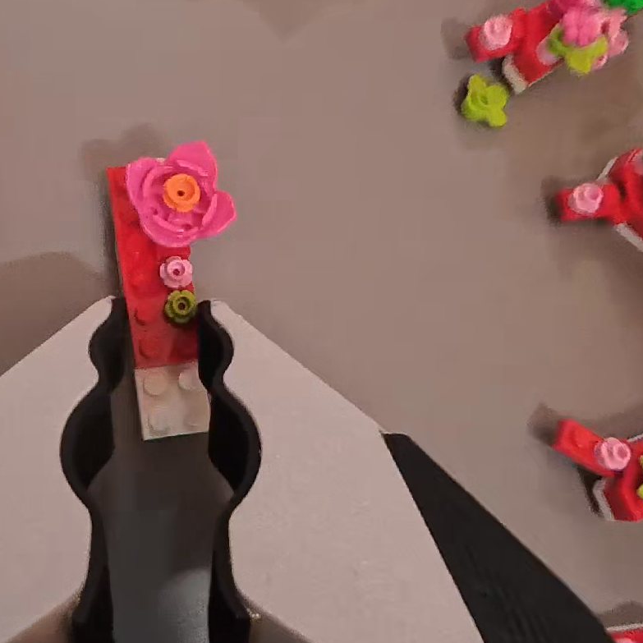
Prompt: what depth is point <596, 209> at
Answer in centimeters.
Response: Close to 19.7 cm.

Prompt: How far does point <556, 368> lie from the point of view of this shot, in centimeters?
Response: Depth: 19.5 cm.

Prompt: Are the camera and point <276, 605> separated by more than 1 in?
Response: Yes

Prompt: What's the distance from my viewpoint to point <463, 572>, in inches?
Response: That's 3.1 in.

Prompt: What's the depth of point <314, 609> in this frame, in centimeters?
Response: That's 7.1 cm.

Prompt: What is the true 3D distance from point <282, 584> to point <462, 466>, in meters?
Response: They're about 0.115 m apart.

